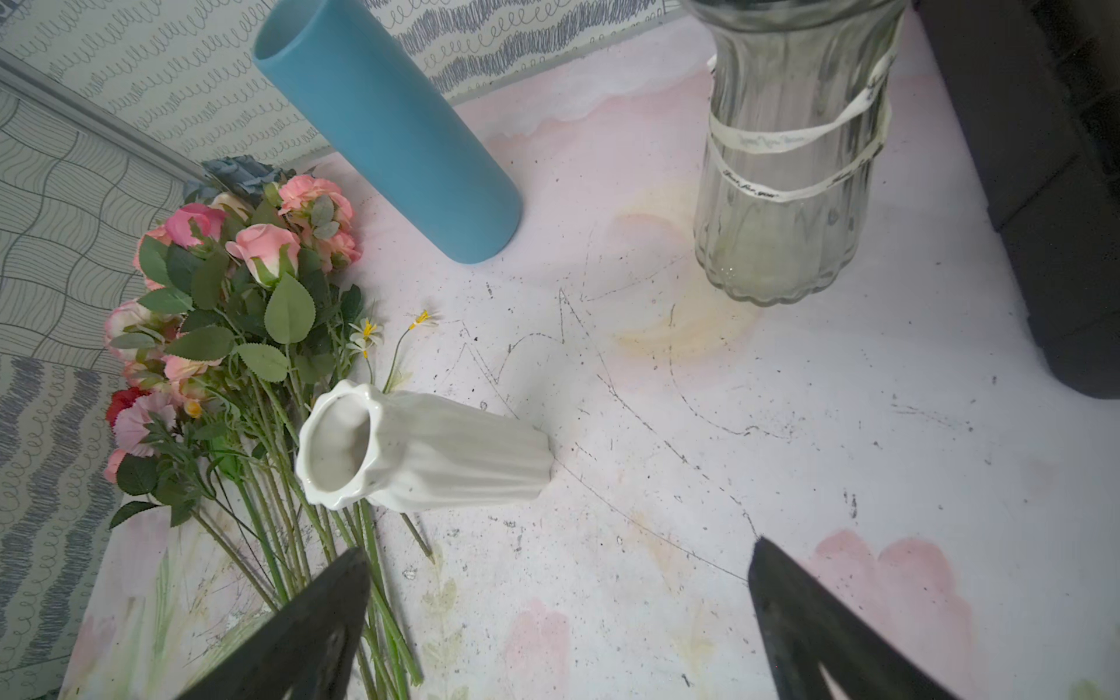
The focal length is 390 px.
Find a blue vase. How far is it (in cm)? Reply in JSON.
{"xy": [328, 54], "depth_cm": 23.0}
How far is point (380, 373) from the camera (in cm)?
42.1
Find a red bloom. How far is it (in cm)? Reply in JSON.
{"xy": [126, 397], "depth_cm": 51.3}
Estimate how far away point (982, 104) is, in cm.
24.2
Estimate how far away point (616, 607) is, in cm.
27.0
